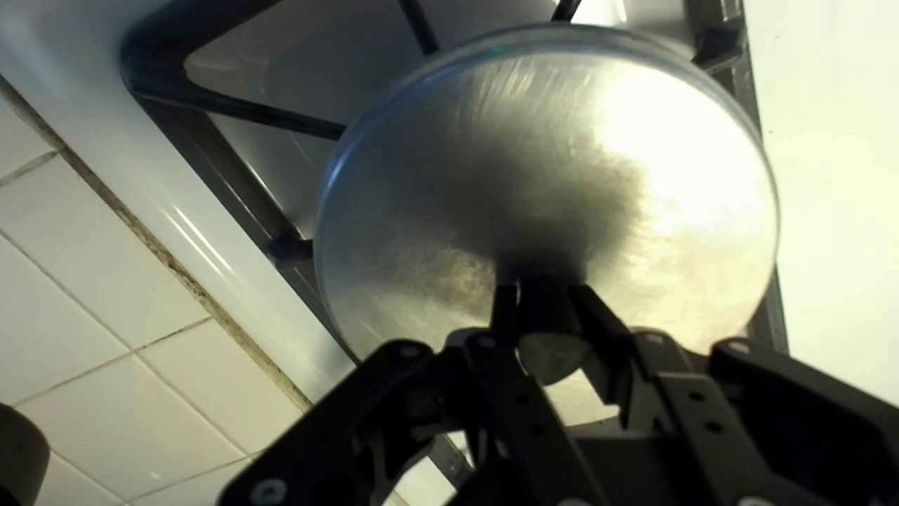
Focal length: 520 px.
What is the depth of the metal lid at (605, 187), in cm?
15.3
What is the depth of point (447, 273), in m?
0.169
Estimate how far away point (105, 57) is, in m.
0.226
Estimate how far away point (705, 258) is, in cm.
16.3
